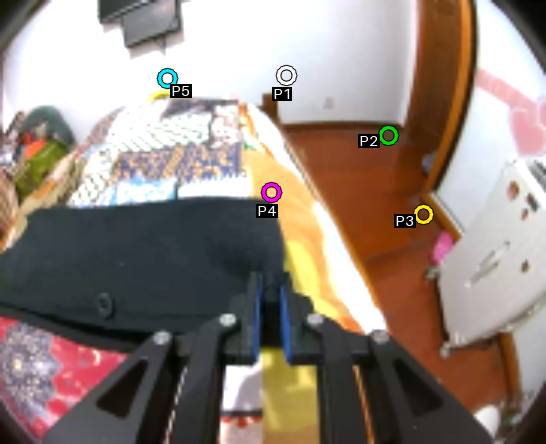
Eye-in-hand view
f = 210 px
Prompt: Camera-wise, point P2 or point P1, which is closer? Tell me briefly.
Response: Point P1, I think.

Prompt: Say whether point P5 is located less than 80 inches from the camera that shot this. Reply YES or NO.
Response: YES

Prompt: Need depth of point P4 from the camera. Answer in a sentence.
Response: The depth is 10.9 inches.

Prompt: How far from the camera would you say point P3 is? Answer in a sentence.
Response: I'd say 36.3 inches.

